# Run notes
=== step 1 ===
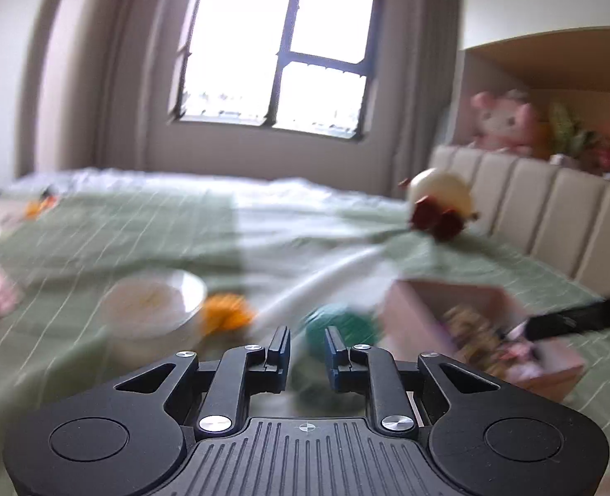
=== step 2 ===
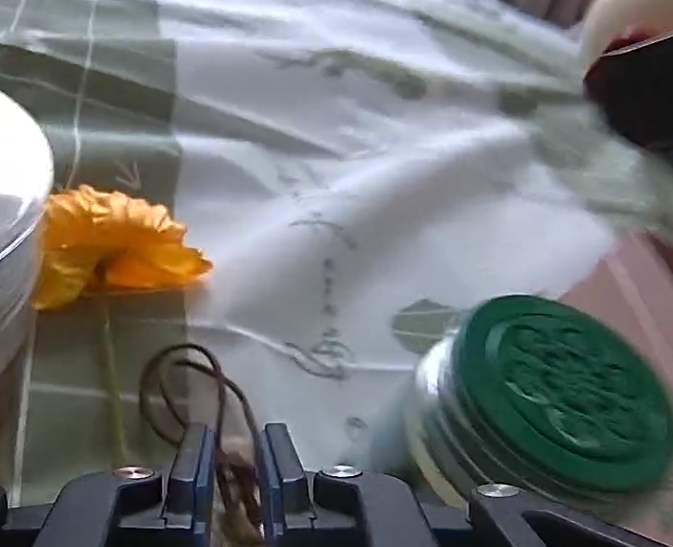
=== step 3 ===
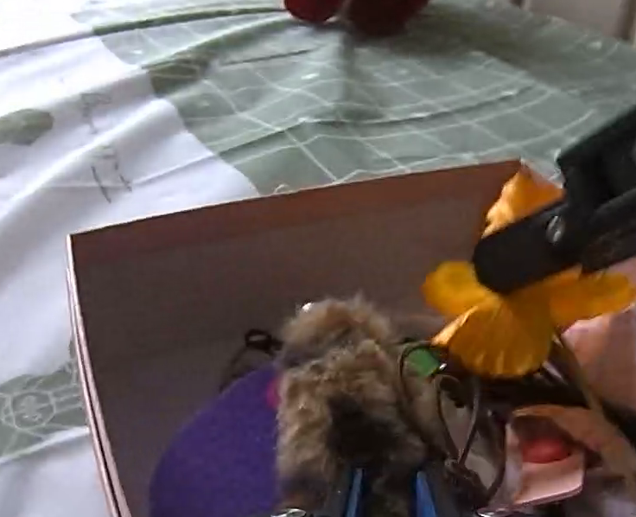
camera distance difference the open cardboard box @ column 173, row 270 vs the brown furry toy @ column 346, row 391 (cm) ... 7.6
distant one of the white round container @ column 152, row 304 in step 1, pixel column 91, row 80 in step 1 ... pixel column 91, row 80 in step 1
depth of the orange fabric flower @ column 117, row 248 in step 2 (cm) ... 22.7
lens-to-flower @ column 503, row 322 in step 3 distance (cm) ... 17.9
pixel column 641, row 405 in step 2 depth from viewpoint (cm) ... 16.5
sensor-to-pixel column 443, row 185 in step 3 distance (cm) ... 26.1
